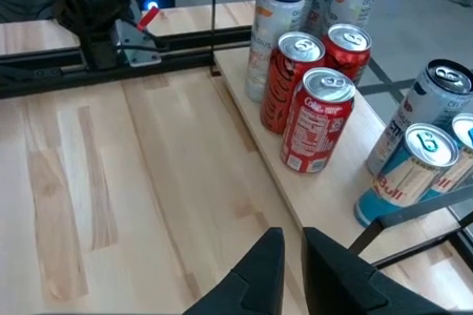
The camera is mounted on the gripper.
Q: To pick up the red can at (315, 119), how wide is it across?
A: 0.062 metres.
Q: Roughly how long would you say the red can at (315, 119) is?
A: 0.126 metres.
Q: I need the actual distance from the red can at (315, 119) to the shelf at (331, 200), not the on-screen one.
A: 0.114 metres.
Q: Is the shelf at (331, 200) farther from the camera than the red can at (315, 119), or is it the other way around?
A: The shelf.
